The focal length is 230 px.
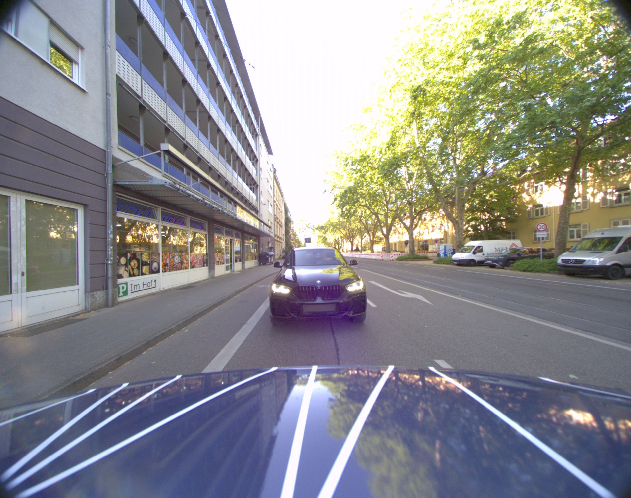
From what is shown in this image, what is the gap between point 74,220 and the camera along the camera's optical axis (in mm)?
5014

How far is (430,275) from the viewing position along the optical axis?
14.0m

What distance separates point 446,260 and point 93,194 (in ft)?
86.5

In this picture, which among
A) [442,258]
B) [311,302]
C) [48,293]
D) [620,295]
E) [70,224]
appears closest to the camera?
[311,302]

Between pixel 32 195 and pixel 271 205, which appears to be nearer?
pixel 32 195

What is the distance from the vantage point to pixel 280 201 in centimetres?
4746

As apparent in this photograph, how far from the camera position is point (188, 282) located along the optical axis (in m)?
9.79

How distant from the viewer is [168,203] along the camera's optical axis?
7.59m

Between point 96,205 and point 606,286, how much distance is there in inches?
723

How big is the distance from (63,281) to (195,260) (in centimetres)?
567

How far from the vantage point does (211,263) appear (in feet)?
39.4

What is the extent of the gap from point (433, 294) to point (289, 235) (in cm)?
5843

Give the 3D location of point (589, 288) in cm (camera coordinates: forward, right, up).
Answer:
(900, 1092, -156)

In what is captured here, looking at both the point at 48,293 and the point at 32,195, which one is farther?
the point at 48,293

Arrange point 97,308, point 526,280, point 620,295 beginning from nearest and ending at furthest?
point 97,308
point 620,295
point 526,280

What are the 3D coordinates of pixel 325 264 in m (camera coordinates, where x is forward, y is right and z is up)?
(6.42, 0.27, -0.44)

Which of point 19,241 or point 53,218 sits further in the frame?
point 53,218

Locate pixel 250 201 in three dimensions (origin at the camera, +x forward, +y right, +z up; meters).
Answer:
(21.00, -6.05, 4.34)

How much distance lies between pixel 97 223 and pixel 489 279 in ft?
52.2

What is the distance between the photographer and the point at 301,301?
405cm

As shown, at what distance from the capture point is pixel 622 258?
10758mm

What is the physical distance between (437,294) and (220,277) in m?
11.1

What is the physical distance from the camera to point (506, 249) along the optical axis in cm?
2010
